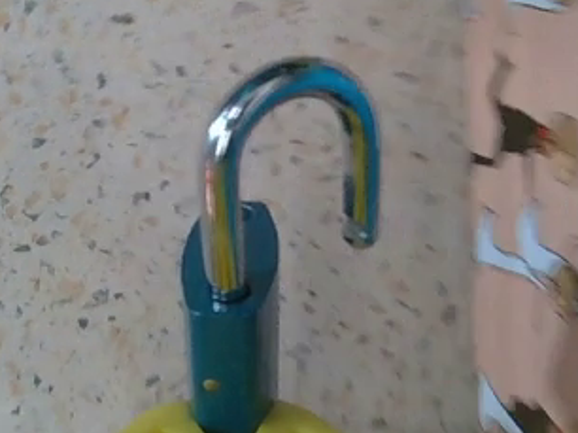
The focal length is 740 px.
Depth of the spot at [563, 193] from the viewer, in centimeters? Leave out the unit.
14.1

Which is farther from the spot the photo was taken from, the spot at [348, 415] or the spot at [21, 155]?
spot at [348, 415]

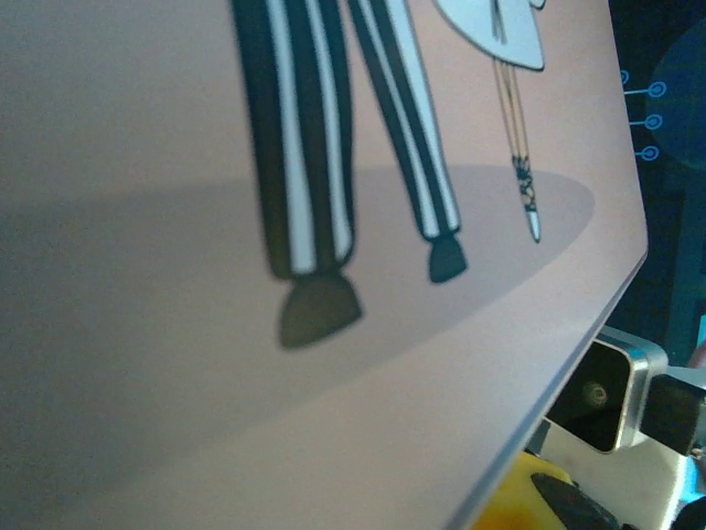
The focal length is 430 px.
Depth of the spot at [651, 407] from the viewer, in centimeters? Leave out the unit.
14.9

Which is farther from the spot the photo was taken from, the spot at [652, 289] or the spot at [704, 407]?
spot at [652, 289]

